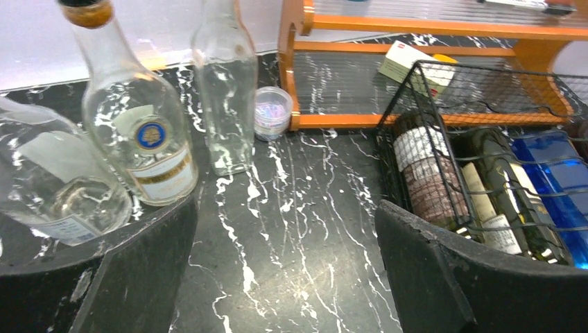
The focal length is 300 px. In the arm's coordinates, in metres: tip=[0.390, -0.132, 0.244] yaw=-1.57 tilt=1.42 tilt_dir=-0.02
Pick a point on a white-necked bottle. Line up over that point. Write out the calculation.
White-necked bottle: pixel (64, 195)
Spot straight below the gripper: (258, 286)
Offset right in the picture ≈ -0.175 m
Offset up in the picture ≈ 0.049 m
Picture right, in the arm's axes = (cos(yaw), sin(yaw)) = (cos(-1.57), sin(-1.57)) = (0.001, -1.000)
Picture up, in the arm's axes = (-sin(yaw), cos(yaw)) = (1.000, 0.001)
Move = offset right × picture right + offset up × picture up = -0.175 × (0.001, -1.000) + 0.049 × (1.000, 0.001) = (0.049, 0.175) m
Target = tip + move = (0.390, -0.132) + (0.049, 0.175) = (0.439, 0.043) m
Distance to move = √(0.049² + 0.175²) = 0.182 m
Lined up before moving (within 0.02 m)? 0.182 ≥ 0.02, so no
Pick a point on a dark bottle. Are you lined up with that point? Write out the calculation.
Dark bottle: pixel (439, 207)
Spot straight below the gripper: (258, 286)
Offset right in the picture ≈ 0.197 m
Offset up in the picture ≈ 0.077 m
Picture right, in the arm's axes = (cos(yaw), sin(yaw)) = (cos(-1.57), sin(-1.57)) = (0.001, -1.000)
Picture up, in the arm's axes = (-sin(yaw), cos(yaw)) = (1.000, 0.001)
Move = offset right × picture right + offset up × picture up = 0.197 × (0.001, -1.000) + 0.077 × (1.000, 0.001) = (0.077, -0.197) m
Target = tip + move = (0.390, -0.132) + (0.077, -0.197) = (0.467, -0.329) m
Distance to move = √(0.077² + (-0.197)²) = 0.212 m
Lined up (within 0.02 m)? 0.212 ≥ 0.02, so no
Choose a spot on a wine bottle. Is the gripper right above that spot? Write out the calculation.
Wine bottle: pixel (556, 169)
Spot straight below the gripper: (258, 286)
Offset right in the picture ≈ 0.390 m
Offset up in the picture ≈ 0.147 m
Picture right, in the arm's axes = (cos(yaw), sin(yaw)) = (cos(-1.57), sin(-1.57)) = (0.001, -1.000)
Picture up, in the arm's axes = (-sin(yaw), cos(yaw)) = (1.000, 0.001)
Move = offset right × picture right + offset up × picture up = 0.390 × (0.001, -1.000) + 0.147 × (1.000, 0.001) = (0.147, -0.390) m
Target = tip + move = (0.390, -0.132) + (0.147, -0.390) = (0.537, -0.522) m
Distance to move = √(0.147² + (-0.390)²) = 0.417 m
Lined up (within 0.02 m)? 0.417 ≥ 0.02, so no
